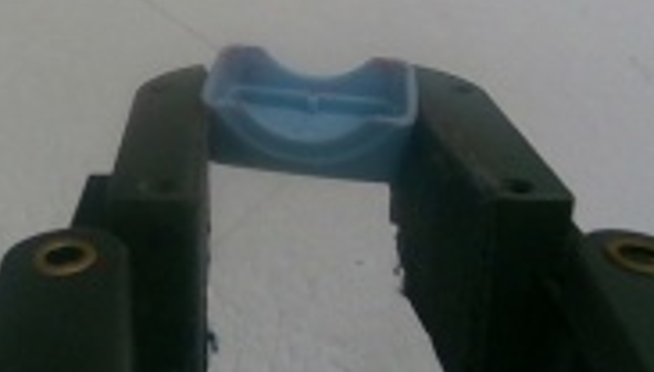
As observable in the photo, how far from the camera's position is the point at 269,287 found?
16.5 cm

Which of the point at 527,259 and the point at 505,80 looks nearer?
the point at 527,259

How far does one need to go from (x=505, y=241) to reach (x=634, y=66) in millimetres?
181

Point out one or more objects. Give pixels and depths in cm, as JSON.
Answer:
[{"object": "small blue plastic cap", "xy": [309, 105], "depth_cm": 8.3}]

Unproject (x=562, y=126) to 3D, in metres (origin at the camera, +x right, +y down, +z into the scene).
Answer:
(0.061, -0.016, 0.211)

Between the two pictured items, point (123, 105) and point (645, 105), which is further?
point (645, 105)

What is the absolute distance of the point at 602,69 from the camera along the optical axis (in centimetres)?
22.9

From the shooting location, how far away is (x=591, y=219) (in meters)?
0.193

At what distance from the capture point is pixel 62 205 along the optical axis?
0.167 meters

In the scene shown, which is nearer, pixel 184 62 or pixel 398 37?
pixel 184 62

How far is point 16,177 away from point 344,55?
0.093 meters

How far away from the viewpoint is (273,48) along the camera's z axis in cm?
21.0

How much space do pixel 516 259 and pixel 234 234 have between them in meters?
0.105

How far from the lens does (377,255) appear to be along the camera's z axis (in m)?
0.176

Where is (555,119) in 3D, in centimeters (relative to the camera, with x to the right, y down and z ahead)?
(6.0, -1.8, 21.3)

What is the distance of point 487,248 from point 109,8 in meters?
0.164

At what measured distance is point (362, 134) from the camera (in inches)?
3.25

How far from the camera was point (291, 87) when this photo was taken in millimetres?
83
